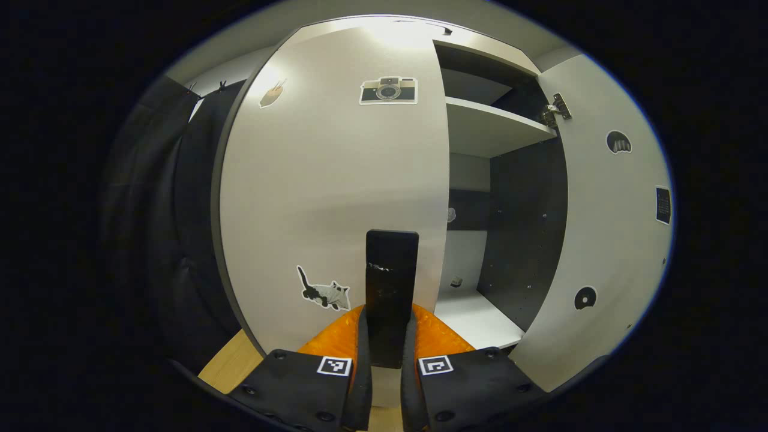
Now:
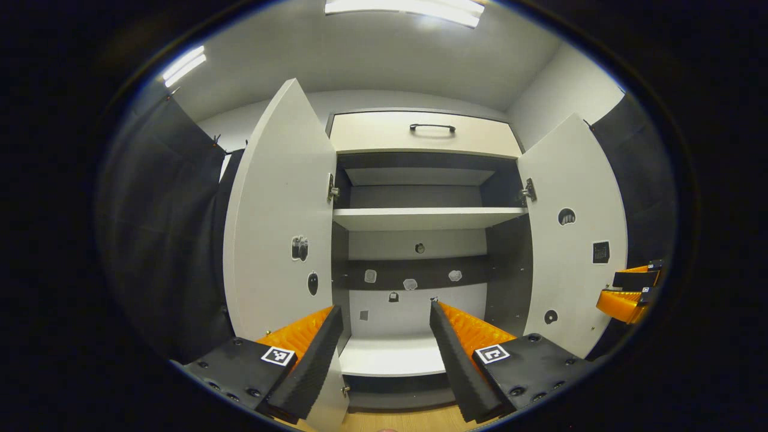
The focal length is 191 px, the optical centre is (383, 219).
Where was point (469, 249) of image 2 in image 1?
[467, 182]
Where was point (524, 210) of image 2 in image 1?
[553, 131]
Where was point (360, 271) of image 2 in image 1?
hidden
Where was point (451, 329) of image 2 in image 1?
on the gripper
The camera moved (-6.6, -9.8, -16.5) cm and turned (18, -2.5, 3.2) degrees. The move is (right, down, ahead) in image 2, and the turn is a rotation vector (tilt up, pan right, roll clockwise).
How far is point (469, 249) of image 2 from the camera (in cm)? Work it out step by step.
Same point in image 1: (467, 182)
Lens distortion: too large to triangulate
Estimated depth ≈ 62.7 cm
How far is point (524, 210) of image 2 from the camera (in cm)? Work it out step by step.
Same point in image 1: (553, 131)
Lens distortion: too large to triangulate
Estimated depth ≈ 39.7 cm
